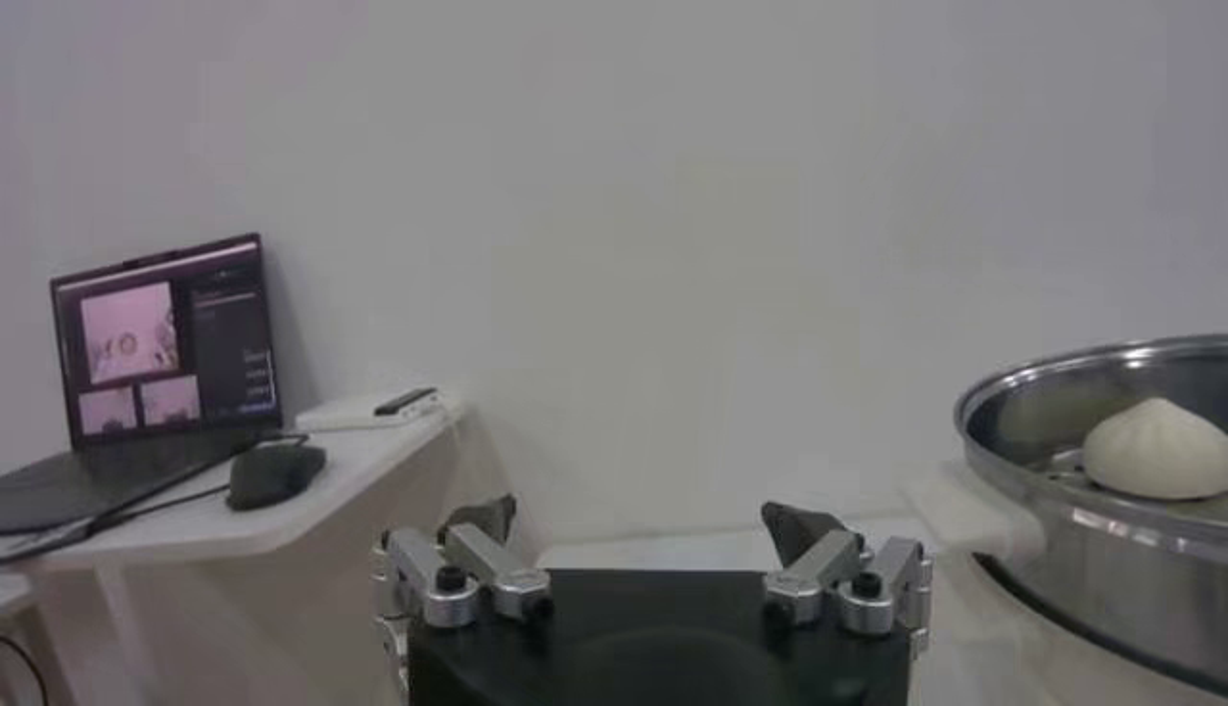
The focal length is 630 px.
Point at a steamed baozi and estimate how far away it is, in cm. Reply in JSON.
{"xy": [1154, 449], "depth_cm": 38.1}
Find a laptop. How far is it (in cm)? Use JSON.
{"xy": [173, 403], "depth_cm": 86.1}
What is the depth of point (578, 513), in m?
0.790
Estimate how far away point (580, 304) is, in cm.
74.5
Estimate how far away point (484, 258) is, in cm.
76.1
